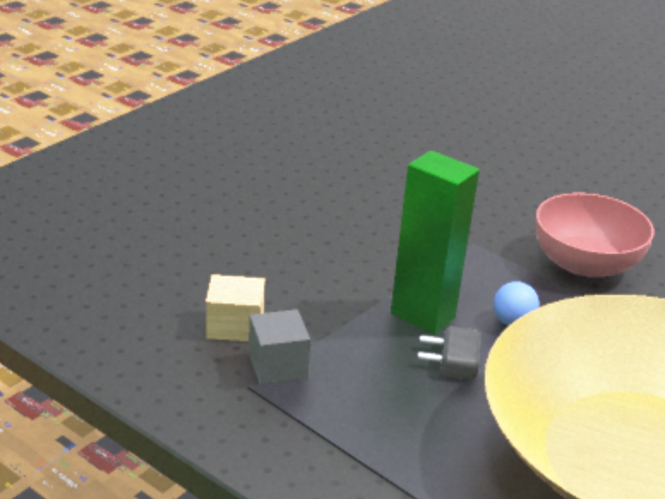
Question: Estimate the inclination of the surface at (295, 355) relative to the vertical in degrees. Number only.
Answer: 0

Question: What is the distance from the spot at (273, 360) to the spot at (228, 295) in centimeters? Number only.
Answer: 6.6

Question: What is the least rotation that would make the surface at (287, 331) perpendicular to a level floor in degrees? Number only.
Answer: 89

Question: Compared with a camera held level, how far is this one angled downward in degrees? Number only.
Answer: 33

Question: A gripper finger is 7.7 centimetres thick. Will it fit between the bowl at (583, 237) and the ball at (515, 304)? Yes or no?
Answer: No

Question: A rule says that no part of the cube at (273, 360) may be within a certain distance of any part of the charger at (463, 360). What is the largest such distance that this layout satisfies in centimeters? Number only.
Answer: 7.6

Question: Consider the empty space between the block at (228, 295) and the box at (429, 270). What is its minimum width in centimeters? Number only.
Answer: 9.2

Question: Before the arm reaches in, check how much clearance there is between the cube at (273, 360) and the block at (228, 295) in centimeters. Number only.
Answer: 1.4

